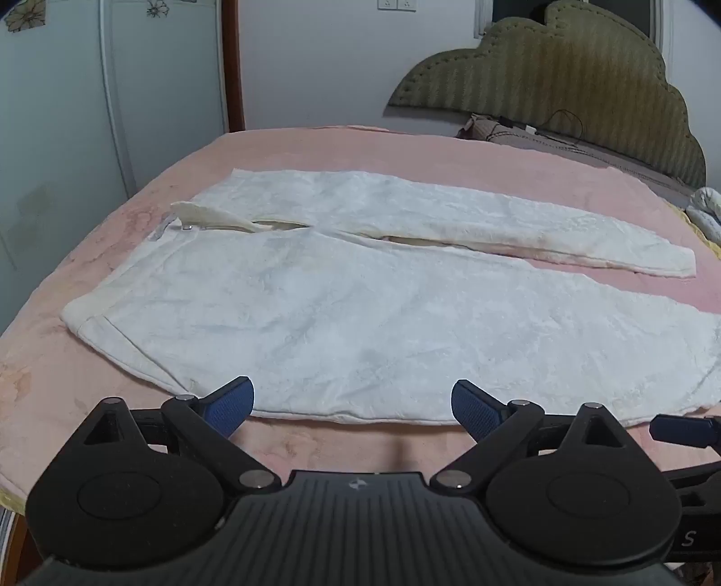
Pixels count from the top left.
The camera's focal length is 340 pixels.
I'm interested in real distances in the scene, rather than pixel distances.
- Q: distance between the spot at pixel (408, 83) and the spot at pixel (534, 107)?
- 583 millimetres
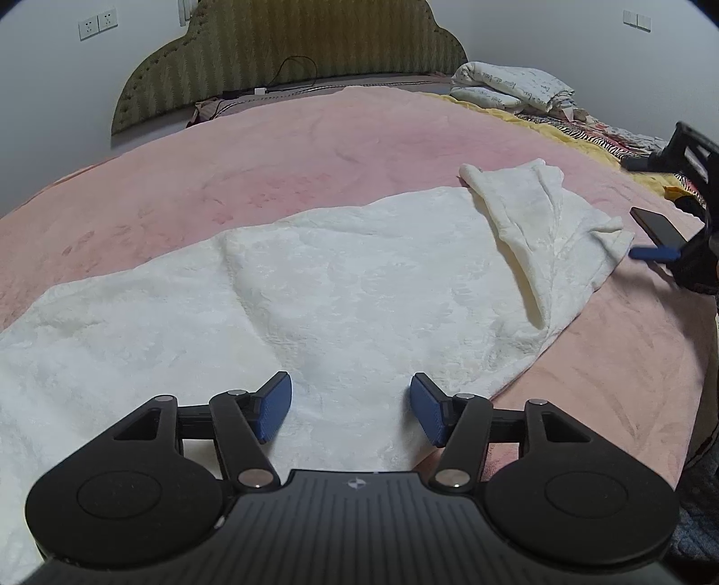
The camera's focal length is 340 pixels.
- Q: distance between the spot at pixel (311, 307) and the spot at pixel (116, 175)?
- 506 millimetres
